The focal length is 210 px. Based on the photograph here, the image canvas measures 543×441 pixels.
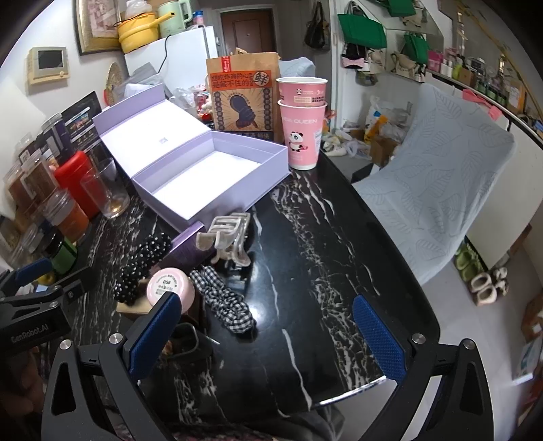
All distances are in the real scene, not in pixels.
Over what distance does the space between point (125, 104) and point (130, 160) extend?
201 millimetres

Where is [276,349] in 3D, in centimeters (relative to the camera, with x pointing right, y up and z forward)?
(0.9, -12.4, 19.6)

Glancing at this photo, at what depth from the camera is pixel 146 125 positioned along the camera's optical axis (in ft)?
1.359

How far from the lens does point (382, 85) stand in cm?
156.4

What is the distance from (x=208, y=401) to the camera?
0.158 meters

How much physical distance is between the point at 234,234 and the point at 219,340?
12.1 cm

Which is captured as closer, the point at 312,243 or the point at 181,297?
the point at 181,297

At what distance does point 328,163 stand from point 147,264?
1.263 feet

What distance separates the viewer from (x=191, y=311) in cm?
20.2

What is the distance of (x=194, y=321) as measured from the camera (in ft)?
0.684

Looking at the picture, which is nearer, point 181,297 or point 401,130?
point 181,297

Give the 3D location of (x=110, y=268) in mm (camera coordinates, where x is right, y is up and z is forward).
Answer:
(-267, -63, 279)

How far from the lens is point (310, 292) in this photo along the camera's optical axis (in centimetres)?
23.6

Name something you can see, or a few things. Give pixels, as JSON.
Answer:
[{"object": "compact", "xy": [170, 287]}]

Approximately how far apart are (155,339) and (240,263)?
17.5 cm

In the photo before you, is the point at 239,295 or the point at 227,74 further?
the point at 227,74

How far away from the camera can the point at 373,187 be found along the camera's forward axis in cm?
74.9

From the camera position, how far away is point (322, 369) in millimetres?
175
